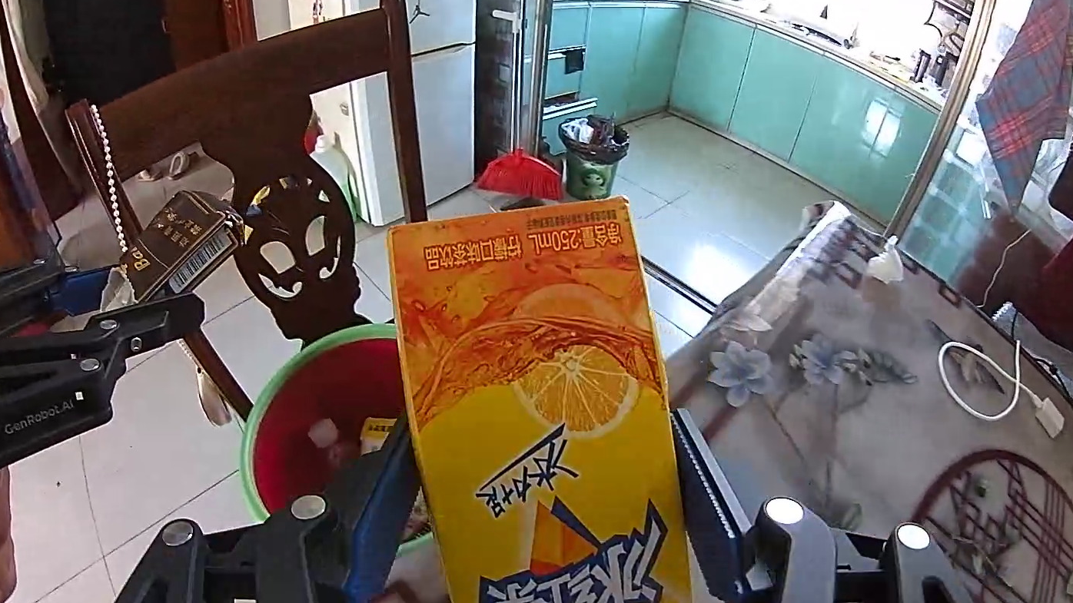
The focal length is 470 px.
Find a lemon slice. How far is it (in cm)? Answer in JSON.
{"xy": [578, 395], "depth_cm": 9.9}
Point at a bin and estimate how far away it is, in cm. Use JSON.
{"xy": [275, 405], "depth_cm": 40.2}
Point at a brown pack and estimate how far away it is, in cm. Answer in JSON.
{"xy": [183, 244], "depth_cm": 15.1}
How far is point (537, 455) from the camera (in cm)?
9.5
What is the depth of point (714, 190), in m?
2.063
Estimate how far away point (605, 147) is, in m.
1.694
